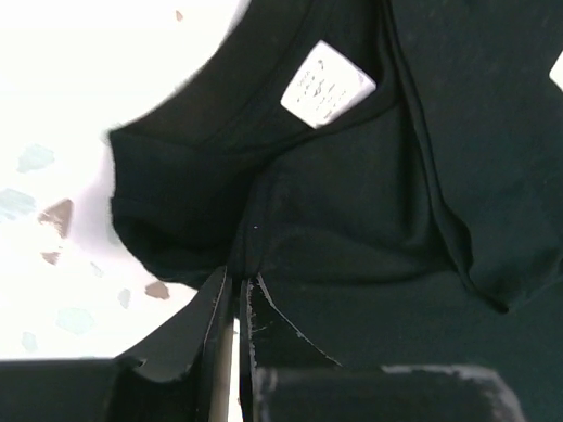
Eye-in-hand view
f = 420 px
Express the label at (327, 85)'s location in a fingertip-centered frame whose axes match the camera (x right, y down, z forward). Units: inches.
Answer: (1.4, -3.0, 1.1)
